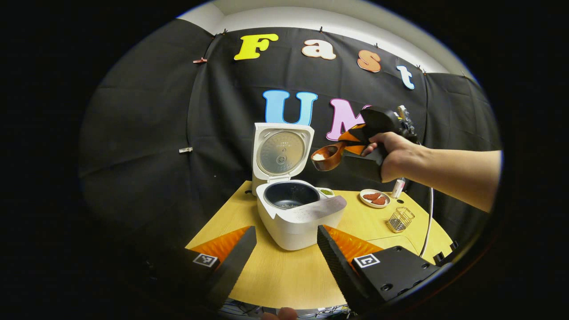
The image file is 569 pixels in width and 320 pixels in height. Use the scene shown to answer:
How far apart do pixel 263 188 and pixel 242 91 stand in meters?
0.70

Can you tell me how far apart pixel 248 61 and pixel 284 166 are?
827 millimetres

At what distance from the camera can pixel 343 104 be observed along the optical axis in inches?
30.34

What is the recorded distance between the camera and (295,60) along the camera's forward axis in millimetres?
690

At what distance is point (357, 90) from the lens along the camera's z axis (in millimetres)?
729

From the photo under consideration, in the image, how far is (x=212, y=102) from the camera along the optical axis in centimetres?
78.1

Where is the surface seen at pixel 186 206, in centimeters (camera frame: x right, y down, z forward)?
(-69.3, 35.0, 79.1)

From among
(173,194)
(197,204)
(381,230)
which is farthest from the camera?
(197,204)

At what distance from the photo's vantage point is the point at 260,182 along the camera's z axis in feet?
2.20

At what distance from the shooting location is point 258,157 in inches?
20.12

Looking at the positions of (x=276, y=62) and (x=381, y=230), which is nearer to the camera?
(x=381, y=230)

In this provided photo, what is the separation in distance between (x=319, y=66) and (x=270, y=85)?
357 mm

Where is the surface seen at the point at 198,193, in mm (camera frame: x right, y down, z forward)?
(-644, 259, 895)

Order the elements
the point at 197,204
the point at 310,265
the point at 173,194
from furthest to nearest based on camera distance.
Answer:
the point at 197,204
the point at 173,194
the point at 310,265

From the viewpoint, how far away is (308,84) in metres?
0.75

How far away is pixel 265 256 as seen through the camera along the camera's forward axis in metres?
0.35

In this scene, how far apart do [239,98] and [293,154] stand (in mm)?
573

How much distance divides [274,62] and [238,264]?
1.03m

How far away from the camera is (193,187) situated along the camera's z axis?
0.86 metres

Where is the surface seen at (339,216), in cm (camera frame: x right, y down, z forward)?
(17.1, 18.9, 39.0)

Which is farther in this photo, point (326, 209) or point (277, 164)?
point (277, 164)

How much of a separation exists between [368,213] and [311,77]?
0.94 meters
